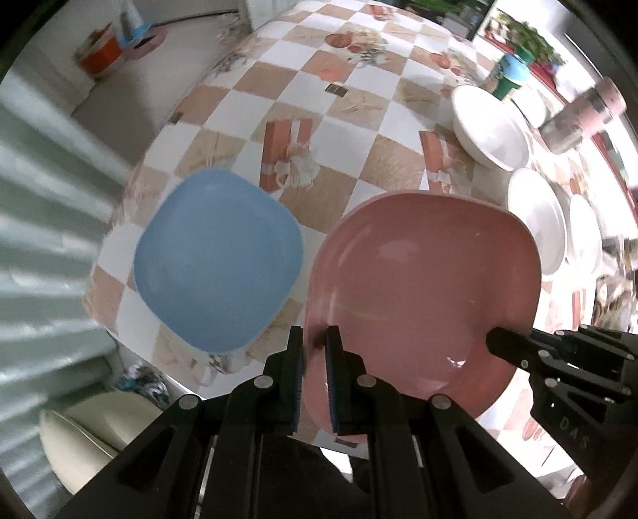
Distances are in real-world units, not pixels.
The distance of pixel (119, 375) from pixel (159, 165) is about 92.0 cm.
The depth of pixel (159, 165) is 21.7 cm.
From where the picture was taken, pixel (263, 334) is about 21.0 cm away.
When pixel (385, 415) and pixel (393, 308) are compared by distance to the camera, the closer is pixel (385, 415).
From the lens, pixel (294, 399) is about 7.6 cm away.
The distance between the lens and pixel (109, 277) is 20.7 cm.
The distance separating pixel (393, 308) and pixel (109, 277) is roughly 28.7 cm.
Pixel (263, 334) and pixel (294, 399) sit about 14.0 cm from each other.
